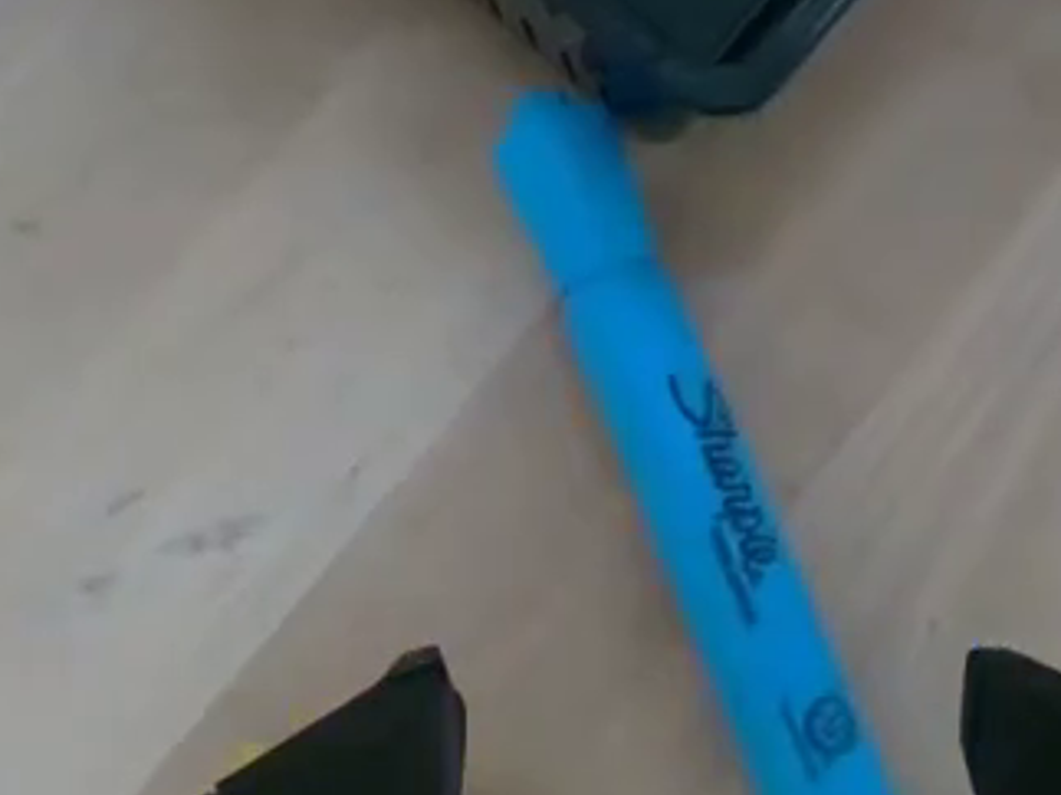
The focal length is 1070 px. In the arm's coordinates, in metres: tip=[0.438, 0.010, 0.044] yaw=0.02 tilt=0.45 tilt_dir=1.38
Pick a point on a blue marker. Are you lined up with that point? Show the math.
Blue marker: pixel (704, 507)
Spot straight below the gripper: (642, 663)
Offset right in the image ≈ 0.005 m
Offset up in the image ≈ 0.022 m
Image right, in the arm's axes = (cos(yaw), sin(yaw)) = (cos(0.02), sin(0.02)) = (1.000, 0.020)
Image up, in the arm's axes = (-sin(yaw), cos(yaw)) = (-0.020, 1.000)
Move = offset right · image right + offset up · image up = 0.005 · (1.000, 0.020) + 0.022 · (-0.020, 1.000) = (0.005, 0.022) m
Target = tip + move = (0.438, 0.010) + (0.005, 0.022) = (0.443, 0.032) m
Length of the move = √(0.005² + 0.022²) = 0.023 m
Lined up (within 0.02 m)? 0.023 ≥ 0.02, so no
